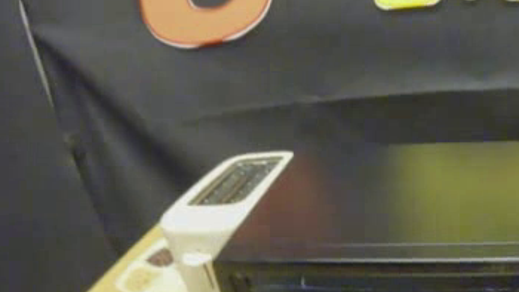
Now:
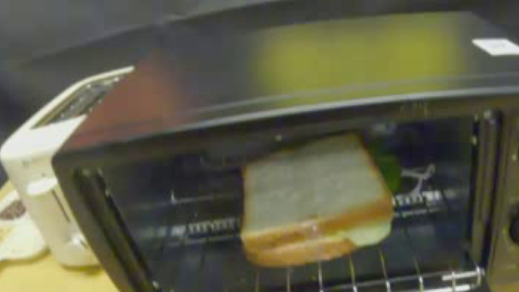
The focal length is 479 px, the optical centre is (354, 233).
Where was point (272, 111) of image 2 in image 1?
[391, 258]
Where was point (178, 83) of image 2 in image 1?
[324, 194]
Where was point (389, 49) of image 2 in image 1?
[494, 194]
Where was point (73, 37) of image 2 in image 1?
[229, 104]
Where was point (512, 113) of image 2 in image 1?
out of view
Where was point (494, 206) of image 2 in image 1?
out of view
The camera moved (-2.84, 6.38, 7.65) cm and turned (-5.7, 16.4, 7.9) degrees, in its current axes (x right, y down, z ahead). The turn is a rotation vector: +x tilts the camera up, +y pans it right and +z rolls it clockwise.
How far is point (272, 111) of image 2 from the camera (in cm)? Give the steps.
Same point in image 1: (391, 258)
Lens distortion: too large to triangulate
Estimated depth ~ 23.6 cm
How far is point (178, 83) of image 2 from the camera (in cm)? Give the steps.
Same point in image 1: (324, 194)
Lens distortion: too large to triangulate
Estimated depth ~ 29.5 cm
